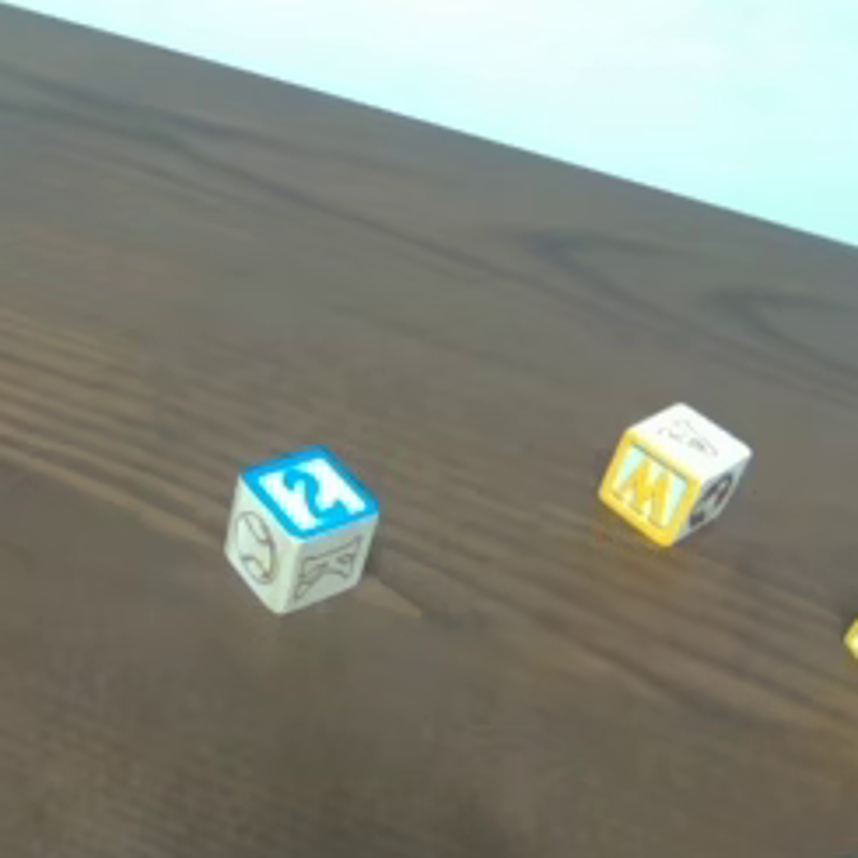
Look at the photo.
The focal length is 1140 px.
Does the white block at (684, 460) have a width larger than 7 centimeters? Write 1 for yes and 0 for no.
0
